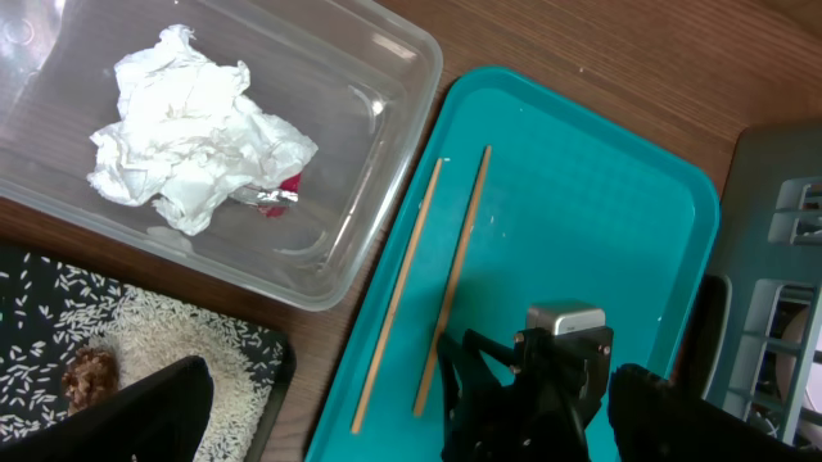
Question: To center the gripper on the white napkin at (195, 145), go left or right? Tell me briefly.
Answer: Left!

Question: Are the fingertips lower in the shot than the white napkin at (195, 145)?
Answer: Yes.

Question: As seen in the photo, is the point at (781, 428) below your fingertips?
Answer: Yes.

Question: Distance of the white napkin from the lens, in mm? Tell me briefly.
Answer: Maybe 272 mm.

